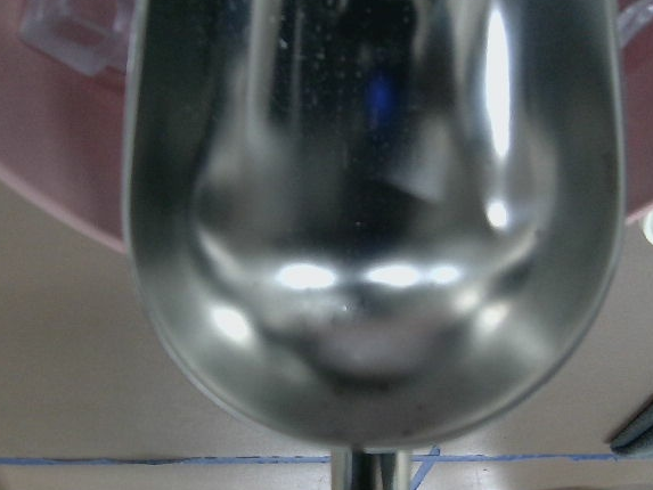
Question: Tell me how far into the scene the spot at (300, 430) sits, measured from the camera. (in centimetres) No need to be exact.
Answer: about 11 cm

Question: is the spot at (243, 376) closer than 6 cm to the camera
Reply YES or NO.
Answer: NO

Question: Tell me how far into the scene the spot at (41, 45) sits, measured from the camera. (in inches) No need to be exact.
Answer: about 5 in

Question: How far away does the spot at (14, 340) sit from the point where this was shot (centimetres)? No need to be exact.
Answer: about 28 cm

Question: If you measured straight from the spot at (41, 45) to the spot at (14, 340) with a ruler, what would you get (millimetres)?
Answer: about 217 mm

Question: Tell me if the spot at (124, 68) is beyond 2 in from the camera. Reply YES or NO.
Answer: YES

